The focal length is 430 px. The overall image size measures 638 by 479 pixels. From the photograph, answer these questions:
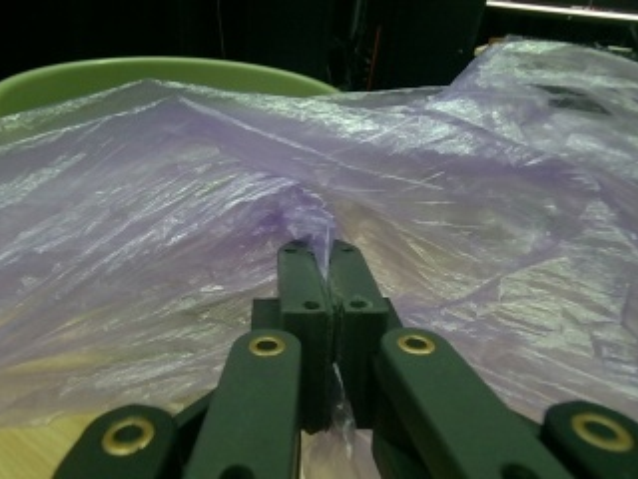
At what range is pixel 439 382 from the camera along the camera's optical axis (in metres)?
0.064

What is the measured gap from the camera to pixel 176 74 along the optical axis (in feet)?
1.126

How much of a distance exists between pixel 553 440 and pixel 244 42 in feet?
5.571

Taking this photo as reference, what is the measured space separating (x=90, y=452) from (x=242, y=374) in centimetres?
2.2

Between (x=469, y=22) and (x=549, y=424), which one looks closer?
(x=549, y=424)

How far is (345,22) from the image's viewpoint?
6.329 feet

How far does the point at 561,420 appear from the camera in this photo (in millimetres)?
59

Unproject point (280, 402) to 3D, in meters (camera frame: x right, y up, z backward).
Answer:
(-0.005, -0.022, -0.059)

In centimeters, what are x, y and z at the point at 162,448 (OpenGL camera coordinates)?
(-1.9, -2.6, -5.2)

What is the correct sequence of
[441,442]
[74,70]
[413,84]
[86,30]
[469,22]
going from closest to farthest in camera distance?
[441,442] → [74,70] → [86,30] → [469,22] → [413,84]

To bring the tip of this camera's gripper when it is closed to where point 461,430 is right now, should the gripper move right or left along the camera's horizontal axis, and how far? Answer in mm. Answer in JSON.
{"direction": "right", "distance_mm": 19}

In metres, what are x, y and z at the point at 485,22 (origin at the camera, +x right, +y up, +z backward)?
(0.582, 0.763, -1.580)

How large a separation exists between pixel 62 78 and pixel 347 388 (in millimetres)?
300

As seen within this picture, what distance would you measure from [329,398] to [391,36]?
2033 millimetres

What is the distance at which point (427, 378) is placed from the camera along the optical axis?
65mm

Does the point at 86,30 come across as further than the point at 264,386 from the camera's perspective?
Yes

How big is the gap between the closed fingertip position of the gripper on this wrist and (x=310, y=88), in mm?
247

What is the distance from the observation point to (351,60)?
2.008m

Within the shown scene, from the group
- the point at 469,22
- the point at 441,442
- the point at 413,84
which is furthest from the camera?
the point at 413,84

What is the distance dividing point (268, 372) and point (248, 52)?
5.558 ft

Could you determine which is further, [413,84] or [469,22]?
[413,84]

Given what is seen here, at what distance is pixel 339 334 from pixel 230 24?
1651 mm

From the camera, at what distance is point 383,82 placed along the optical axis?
2.001 metres

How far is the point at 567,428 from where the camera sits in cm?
5.8

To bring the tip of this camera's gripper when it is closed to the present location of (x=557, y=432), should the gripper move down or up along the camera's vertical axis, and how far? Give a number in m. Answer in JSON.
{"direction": "down", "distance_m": 0.018}

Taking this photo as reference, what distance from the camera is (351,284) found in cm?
9.0

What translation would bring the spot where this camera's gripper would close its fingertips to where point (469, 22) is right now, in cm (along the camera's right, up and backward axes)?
(50.6, 73.7, -139.6)
